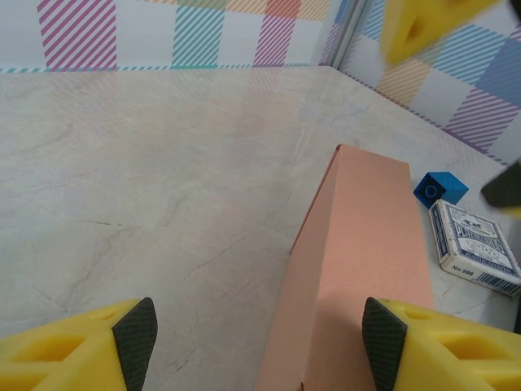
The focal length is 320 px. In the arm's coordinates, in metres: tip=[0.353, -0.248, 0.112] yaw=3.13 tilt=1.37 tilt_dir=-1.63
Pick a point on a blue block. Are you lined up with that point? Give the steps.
Blue block: at (440, 189)
Spot straight below the gripper: below the picture
Error right in the picture ≈ 0.225 m
Error up in the picture ≈ 0.230 m
Picture right, in the arm's axes = (cos(yaw), sin(yaw)) = (cos(3.13), sin(3.13)) = (-1.000, 0.012)
Picture up, in the arm's axes = (-sin(yaw), cos(yaw)) = (-0.012, -1.000)
Move = error right · picture right + error up · picture up = 0.225 · (-1.000, 0.012) + 0.230 · (-0.012, -1.000) = (-0.228, -0.227) m
Goal = tip + move = (0.353, -0.248) + (-0.228, -0.227) = (0.125, -0.475) m
Distance to move = √((-0.228)² + (-0.227)²) = 0.322 m
Lined up (within 0.02 m)? 0.322 ≥ 0.02, so no
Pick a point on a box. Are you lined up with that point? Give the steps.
Box: at (350, 269)
Spot straight below the gripper: below the picture
Error right in the picture ≈ 0.033 m
Error up in the picture ≈ 0.022 m
Picture right, in the arm's axes = (cos(yaw), sin(yaw)) = (cos(3.13), sin(3.13)) = (-1.000, 0.012)
Picture up, in the arm's axes = (-sin(yaw), cos(yaw)) = (-0.012, -1.000)
Move = error right · picture right + error up · picture up = 0.033 · (-1.000, 0.012) + 0.022 · (-0.012, -1.000) = (-0.033, -0.022) m
Goal = tip + move = (0.353, -0.248) + (-0.033, -0.022) = (0.320, -0.270) m
Distance to move = √((-0.033)² + (-0.022)²) = 0.040 m
Lined up (within 0.02 m)? 0.040 ≥ 0.02, so no
